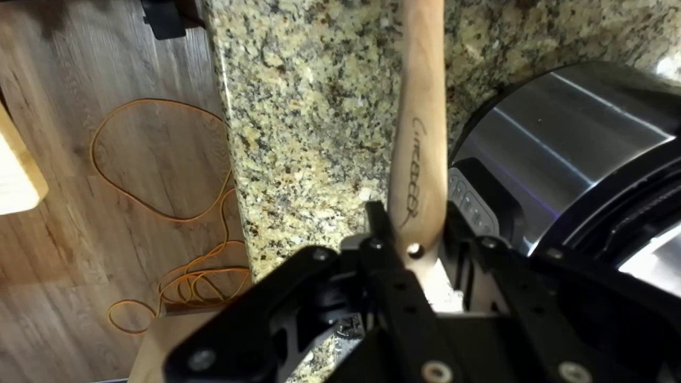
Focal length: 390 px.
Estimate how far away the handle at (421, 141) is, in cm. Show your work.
Real span ≈ 2.0 cm
Edge pixels: (394, 139), (446, 143)
Span in pixels = √((446 − 394)² + (143 − 139)²) = 52 px
Distance from the camera = focal length × real span ÷ span in pixels = 390 × 2.0 ÷ 52 = 15.0 cm
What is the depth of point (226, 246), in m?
1.508
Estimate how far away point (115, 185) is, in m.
1.325
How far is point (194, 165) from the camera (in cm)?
132.3
